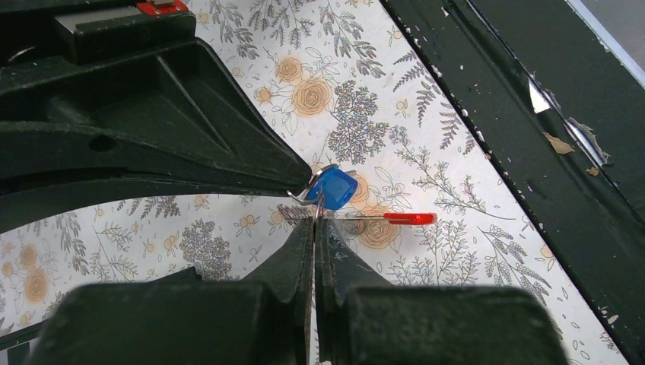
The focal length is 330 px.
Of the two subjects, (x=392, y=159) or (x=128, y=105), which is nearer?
(x=128, y=105)

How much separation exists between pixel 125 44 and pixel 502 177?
279 millimetres

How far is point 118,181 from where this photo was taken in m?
0.119

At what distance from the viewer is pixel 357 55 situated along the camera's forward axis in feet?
1.076

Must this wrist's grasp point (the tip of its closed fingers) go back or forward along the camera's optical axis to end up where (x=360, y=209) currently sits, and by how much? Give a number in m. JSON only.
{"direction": "forward", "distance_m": 0.156}

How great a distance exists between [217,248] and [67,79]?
25.8 centimetres

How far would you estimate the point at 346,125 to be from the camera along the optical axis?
0.320 meters

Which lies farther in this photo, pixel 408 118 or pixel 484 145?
pixel 408 118

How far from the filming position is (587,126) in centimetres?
25.9

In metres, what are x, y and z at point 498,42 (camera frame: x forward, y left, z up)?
(0.291, -0.157, 0.128)

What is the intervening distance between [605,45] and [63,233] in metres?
0.598

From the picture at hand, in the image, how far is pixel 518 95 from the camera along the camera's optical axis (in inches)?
11.05

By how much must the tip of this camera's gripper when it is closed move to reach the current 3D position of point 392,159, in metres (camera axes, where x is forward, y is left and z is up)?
(0.154, -0.066, 0.043)

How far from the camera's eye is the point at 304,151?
32.9 centimetres

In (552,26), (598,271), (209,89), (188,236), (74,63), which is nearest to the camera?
(74,63)

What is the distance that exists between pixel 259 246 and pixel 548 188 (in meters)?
0.262

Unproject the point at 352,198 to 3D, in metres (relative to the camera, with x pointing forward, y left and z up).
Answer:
(0.308, -0.027, -0.011)

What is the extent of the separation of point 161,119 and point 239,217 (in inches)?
8.68

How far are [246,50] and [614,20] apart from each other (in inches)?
13.43

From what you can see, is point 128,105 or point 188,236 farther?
point 188,236

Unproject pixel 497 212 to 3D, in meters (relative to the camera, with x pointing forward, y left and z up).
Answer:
(0.273, -0.146, -0.022)

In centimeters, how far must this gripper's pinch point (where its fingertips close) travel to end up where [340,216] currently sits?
16.1

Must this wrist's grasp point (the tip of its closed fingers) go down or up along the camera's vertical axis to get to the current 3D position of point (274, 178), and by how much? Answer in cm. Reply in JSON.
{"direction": "up", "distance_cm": 2.2}

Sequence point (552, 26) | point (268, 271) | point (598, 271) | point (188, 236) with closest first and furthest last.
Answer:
1. point (268, 271)
2. point (598, 271)
3. point (552, 26)
4. point (188, 236)

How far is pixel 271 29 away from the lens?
360 millimetres

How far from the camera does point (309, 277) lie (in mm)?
84

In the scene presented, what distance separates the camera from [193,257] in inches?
13.65
